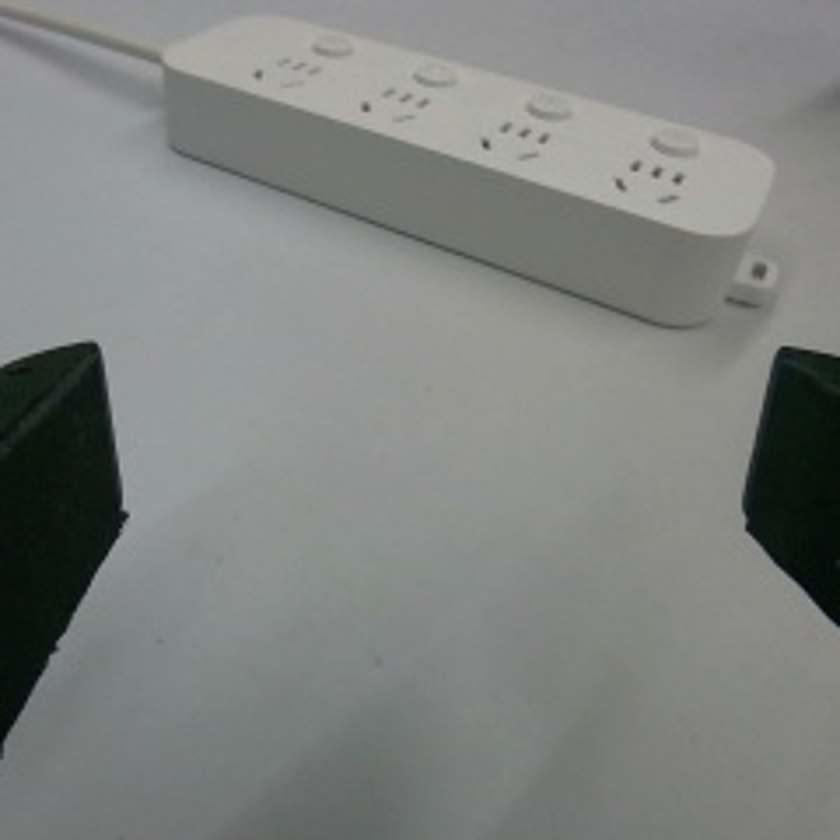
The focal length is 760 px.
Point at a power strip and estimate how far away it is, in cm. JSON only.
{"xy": [596, 197], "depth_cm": 20.9}
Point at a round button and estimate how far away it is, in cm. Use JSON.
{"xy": [673, 141], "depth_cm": 23.5}
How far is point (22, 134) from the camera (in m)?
0.283
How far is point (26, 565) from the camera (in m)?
0.076
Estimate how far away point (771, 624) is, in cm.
15.1
